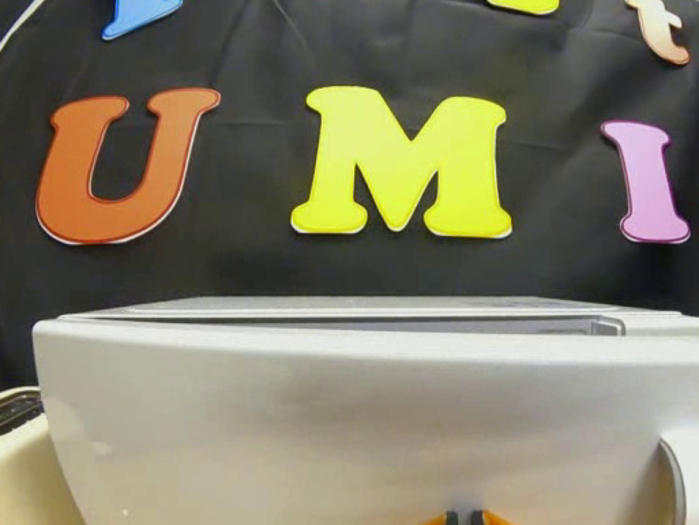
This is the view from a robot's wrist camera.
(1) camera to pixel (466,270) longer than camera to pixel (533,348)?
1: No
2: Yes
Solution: 2
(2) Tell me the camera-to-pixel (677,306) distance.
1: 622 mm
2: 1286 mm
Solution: 1
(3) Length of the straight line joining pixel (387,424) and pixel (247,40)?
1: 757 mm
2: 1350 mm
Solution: 1
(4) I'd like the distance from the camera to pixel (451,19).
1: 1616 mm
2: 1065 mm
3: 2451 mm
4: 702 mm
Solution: 4
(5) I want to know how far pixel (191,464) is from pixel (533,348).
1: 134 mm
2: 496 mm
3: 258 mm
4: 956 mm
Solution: 1
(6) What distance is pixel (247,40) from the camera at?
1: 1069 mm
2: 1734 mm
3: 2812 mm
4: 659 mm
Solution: 4
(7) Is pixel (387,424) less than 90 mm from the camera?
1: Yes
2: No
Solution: 2
